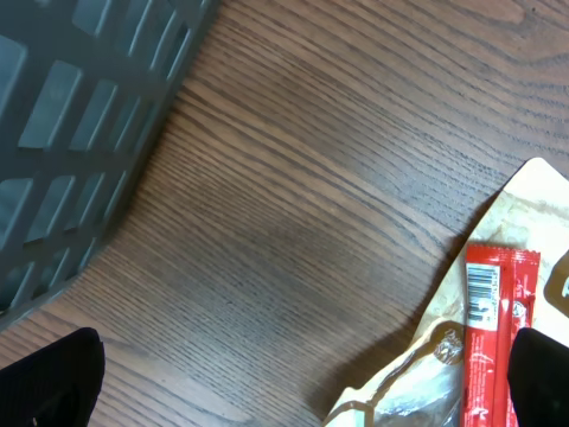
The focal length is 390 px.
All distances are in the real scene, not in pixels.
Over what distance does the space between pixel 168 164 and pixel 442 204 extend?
16.2 cm

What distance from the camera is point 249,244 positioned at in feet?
0.761

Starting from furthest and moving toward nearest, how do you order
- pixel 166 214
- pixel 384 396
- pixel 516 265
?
pixel 166 214 → pixel 384 396 → pixel 516 265

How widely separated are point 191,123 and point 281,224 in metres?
0.080

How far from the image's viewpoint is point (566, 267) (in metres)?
0.194

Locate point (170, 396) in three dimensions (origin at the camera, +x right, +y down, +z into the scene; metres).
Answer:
(-0.073, 0.117, 0.247)

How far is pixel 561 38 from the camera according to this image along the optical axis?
202mm

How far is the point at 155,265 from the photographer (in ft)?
0.788

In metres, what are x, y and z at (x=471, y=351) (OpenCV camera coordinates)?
(0.097, 0.072, 0.194)

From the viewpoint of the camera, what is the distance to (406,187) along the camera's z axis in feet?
0.716

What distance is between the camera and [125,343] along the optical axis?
0.248 m

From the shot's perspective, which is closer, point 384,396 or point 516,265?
point 516,265

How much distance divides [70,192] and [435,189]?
7.15 inches

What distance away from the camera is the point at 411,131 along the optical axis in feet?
0.706

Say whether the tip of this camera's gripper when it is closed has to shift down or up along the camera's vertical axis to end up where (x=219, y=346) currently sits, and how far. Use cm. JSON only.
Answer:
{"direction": "down", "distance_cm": 4.9}

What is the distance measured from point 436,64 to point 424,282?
12.4cm

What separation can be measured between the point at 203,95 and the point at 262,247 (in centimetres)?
9.6

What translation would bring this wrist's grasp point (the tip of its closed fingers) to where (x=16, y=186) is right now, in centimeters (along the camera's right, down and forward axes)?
(-8.3, -4.2, 2.3)

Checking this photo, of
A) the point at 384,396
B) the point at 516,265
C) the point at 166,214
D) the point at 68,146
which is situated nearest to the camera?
the point at 68,146

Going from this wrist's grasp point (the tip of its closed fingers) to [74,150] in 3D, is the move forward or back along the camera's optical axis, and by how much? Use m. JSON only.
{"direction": "forward", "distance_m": 0.045}

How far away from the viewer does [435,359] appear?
20.4 centimetres

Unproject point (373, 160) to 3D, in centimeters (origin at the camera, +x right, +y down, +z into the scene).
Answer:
(5.1, -3.0, 21.9)

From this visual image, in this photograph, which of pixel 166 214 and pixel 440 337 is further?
pixel 166 214

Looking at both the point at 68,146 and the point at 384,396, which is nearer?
the point at 68,146

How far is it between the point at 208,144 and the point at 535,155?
0.187 metres

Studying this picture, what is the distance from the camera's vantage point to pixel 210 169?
0.231 meters

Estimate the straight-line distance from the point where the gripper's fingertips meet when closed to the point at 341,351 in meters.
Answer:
0.148
